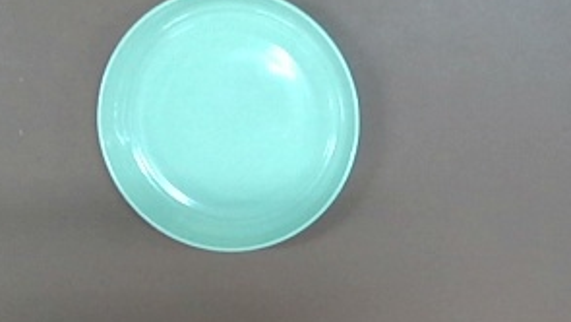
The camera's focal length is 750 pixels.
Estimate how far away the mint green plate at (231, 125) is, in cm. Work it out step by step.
Physical span ≈ 19.8 cm
Opposite edges: (135, 25), (321, 212)
Apparent span = √((321 − 135)² + (212 − 25)²) = 264 px
Depth = focal length × physical span / apparent span = 750 × 19.8 / 264 = 56.2 cm
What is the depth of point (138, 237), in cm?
61.2
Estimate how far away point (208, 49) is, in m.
0.578
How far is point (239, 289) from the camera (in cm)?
61.7
